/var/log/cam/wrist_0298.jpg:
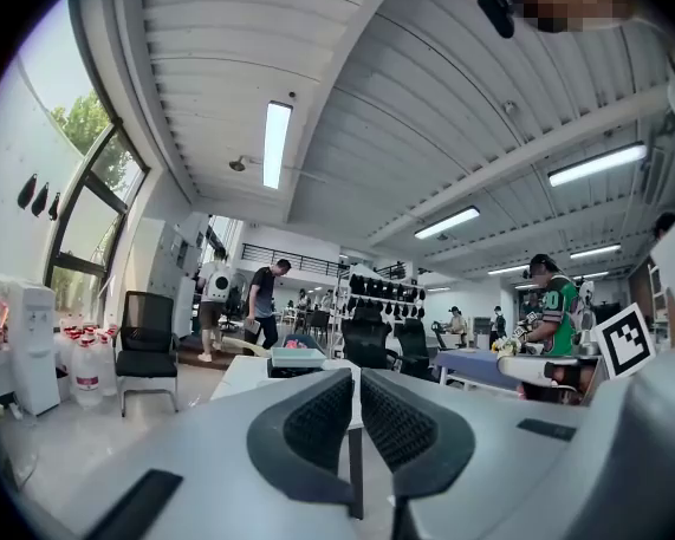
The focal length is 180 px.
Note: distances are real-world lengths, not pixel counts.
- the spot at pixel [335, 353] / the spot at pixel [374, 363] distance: 6.2 feet
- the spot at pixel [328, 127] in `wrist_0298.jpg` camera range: 5.4 feet
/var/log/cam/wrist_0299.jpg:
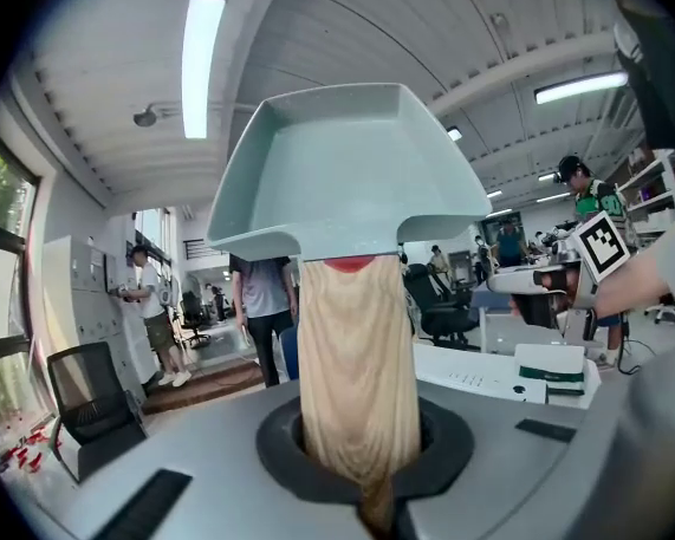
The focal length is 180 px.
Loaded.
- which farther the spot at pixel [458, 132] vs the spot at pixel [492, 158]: The spot at pixel [492, 158]
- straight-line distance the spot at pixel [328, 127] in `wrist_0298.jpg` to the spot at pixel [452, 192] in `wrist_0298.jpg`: 5.8 feet
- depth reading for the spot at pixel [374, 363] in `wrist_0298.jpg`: 5.4 feet
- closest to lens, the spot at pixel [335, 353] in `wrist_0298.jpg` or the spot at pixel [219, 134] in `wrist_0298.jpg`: The spot at pixel [219, 134] in `wrist_0298.jpg`
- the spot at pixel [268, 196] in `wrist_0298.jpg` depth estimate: 10.4 feet
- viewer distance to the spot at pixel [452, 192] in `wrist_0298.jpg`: 6.8 feet
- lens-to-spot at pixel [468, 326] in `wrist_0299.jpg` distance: 4.2 feet
